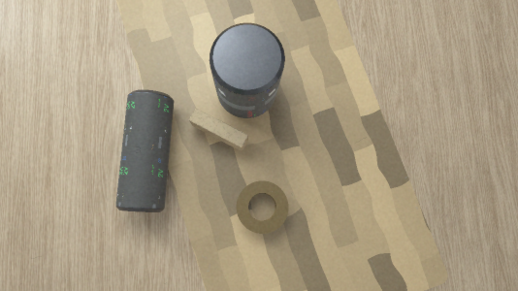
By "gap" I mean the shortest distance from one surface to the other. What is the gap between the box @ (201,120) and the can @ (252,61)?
1.8 centimetres

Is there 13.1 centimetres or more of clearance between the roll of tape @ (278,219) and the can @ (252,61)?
no

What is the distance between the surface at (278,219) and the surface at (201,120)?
14.3 centimetres

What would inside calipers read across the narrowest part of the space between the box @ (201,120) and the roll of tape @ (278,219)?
4.0 centimetres

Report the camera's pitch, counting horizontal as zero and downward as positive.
81 degrees

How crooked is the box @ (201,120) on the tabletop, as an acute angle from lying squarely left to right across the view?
27 degrees

